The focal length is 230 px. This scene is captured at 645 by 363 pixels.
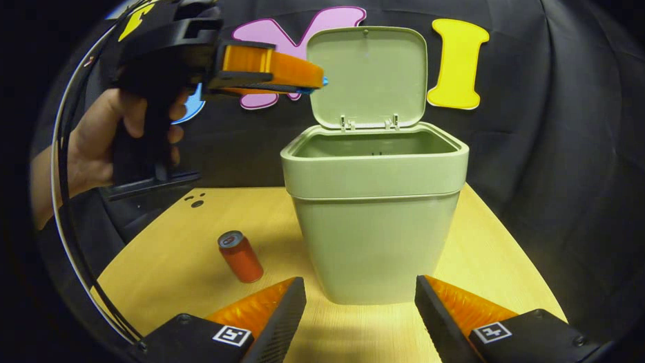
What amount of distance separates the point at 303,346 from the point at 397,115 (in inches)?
17.50

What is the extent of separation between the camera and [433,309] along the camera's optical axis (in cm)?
8.9

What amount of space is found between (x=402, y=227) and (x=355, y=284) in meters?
0.14

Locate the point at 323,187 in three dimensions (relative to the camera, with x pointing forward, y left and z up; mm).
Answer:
(198, -1, -6)

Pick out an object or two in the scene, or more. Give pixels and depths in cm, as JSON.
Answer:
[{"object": "green garbage bin", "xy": [374, 208], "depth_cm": 20.0}, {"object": "orange pop can", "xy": [239, 256], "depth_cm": 36.0}]

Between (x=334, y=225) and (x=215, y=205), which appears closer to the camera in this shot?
(x=334, y=225)

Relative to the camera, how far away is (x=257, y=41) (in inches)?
17.91

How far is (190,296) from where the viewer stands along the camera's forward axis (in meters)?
0.35

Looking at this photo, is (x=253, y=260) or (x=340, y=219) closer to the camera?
(x=340, y=219)

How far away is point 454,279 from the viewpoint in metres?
0.32

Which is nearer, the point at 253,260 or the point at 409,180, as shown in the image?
the point at 409,180

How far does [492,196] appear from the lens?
0.60 metres

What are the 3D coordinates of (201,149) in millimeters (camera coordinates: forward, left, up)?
(697, 432, 127)

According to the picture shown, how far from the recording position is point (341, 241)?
0.761 feet

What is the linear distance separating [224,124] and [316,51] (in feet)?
1.45

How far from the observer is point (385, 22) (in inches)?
15.09

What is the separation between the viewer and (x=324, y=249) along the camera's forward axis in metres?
0.24

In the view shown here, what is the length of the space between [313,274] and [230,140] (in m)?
0.52
